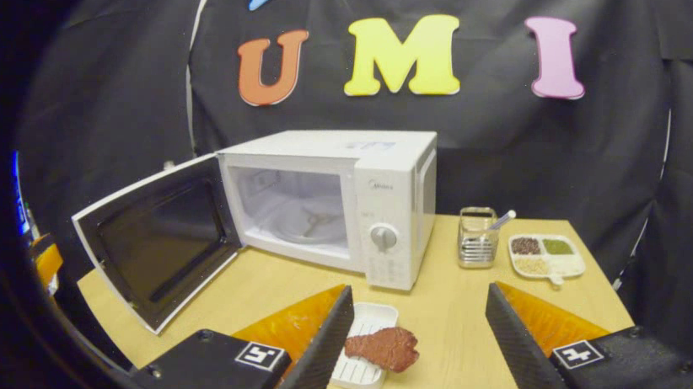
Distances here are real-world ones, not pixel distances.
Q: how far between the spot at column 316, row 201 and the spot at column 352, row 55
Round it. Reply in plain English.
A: Taking depth into account, the spot at column 316, row 201 and the spot at column 352, row 55 are 53 cm apart.
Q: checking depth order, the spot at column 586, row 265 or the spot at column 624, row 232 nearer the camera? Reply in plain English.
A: When the spot at column 586, row 265 and the spot at column 624, row 232 are compared by distance to the camera, the closer is the spot at column 586, row 265.
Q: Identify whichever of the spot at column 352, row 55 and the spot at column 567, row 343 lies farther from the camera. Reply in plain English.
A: Comparing the spot at column 567, row 343 and the spot at column 352, row 55, the more distant object is the spot at column 352, row 55.
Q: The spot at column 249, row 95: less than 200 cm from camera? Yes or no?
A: yes
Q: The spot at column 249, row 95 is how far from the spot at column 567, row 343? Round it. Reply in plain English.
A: The estimated distance from the spot at column 249, row 95 to the spot at column 567, row 343 is 101 cm.
